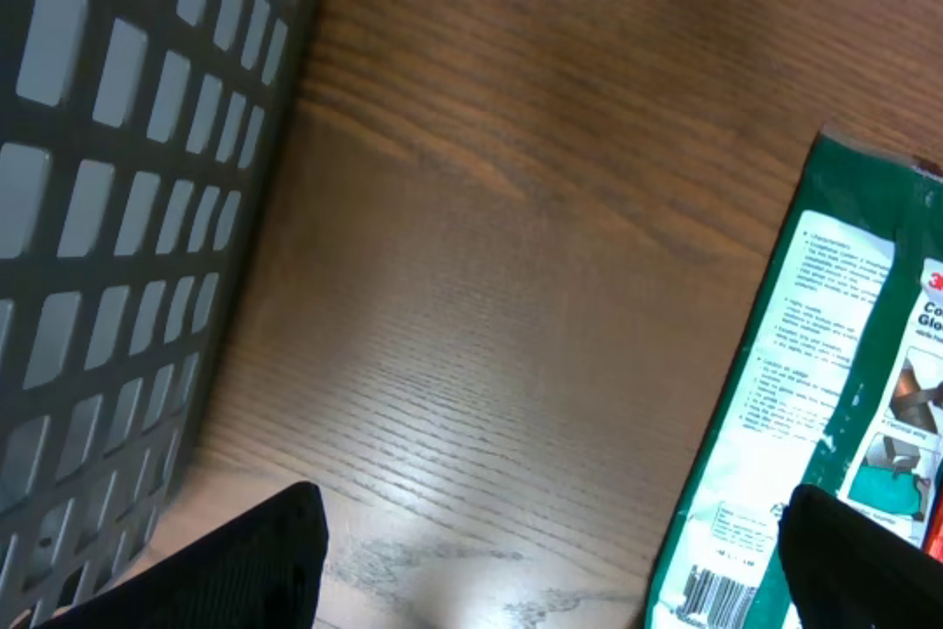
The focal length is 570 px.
Swinging the camera to the left, is the grey basket located at (138, 86) lost from view earlier or later than the middle of the current shot? Answer: later
Tapping the green pack located at (900, 269) on its left edge sends it which way, away from the centre or toward the centre of the image? Answer: away from the centre
